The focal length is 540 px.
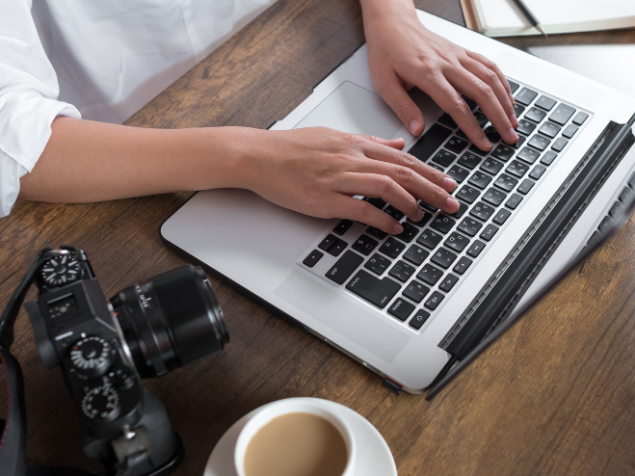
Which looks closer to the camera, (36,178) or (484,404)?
(484,404)

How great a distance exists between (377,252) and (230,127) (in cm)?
23

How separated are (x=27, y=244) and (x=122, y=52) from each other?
1.47 ft

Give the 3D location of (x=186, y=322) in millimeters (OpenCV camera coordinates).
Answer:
(-105, 68, 437)

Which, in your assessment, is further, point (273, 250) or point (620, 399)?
point (273, 250)

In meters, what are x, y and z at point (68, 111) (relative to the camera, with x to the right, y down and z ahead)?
(-0.30, -0.15, 0.65)

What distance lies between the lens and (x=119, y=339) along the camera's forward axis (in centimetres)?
41

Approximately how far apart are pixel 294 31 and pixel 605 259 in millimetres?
512

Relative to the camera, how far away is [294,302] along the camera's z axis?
540 millimetres

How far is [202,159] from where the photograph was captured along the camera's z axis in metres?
0.61

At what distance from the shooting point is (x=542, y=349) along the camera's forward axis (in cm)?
52

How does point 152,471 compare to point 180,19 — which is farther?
point 180,19

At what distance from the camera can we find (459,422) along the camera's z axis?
480mm

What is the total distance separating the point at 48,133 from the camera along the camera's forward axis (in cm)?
61

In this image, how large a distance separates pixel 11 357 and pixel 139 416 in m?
0.12

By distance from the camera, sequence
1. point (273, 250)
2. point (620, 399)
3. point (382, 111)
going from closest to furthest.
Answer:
point (620, 399)
point (273, 250)
point (382, 111)

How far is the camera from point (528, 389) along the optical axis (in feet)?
1.63

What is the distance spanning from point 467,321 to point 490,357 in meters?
0.04

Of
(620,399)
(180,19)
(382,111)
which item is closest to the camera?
(620,399)

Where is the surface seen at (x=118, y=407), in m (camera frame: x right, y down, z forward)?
(-0.14, 0.12, 0.39)

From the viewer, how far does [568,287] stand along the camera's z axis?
21.8 inches

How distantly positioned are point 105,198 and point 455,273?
15.7 inches

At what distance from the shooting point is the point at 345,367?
1.69ft
